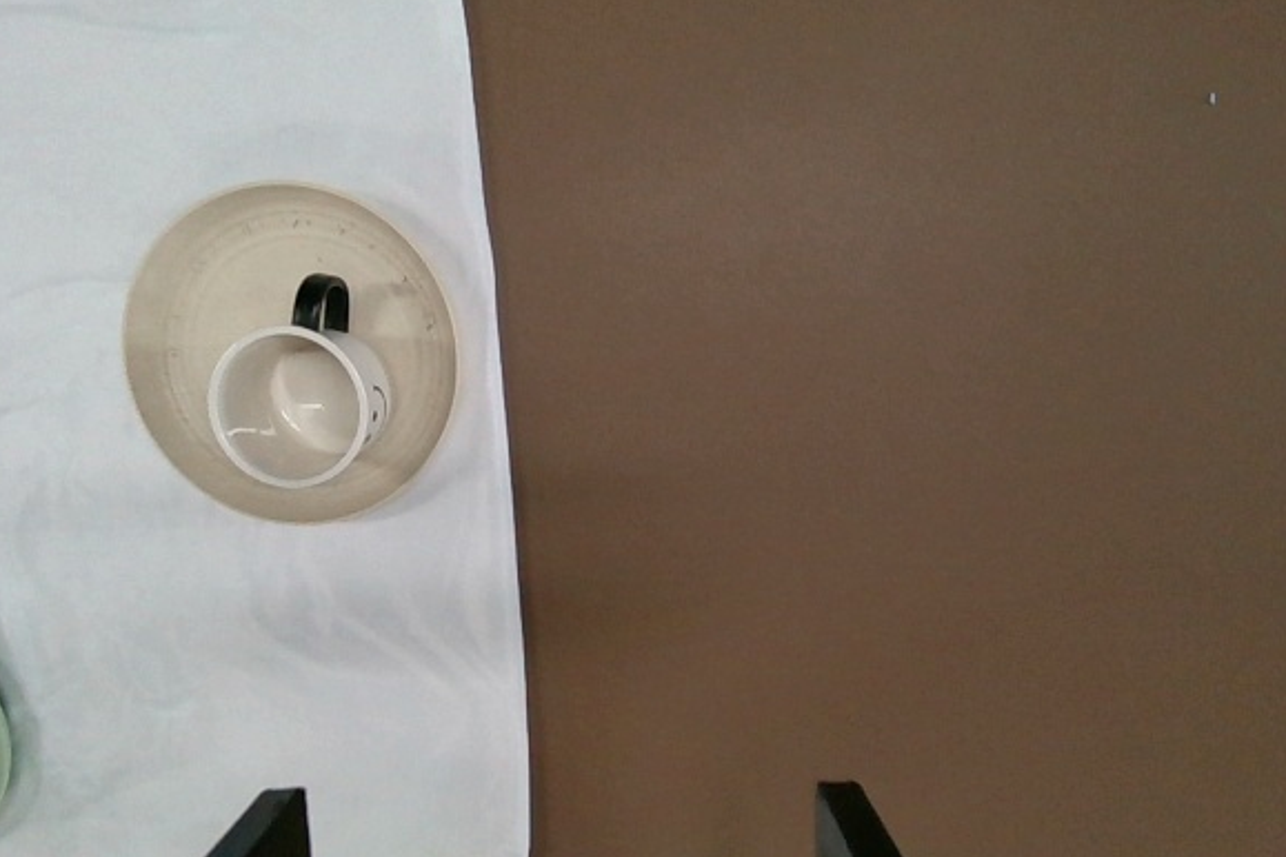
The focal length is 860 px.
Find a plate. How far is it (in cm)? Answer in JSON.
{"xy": [196, 309], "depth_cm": 58.1}
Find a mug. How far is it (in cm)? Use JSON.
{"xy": [298, 405], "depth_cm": 59.3}
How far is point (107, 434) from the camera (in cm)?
60.6
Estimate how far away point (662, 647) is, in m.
0.630
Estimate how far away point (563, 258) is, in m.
0.579
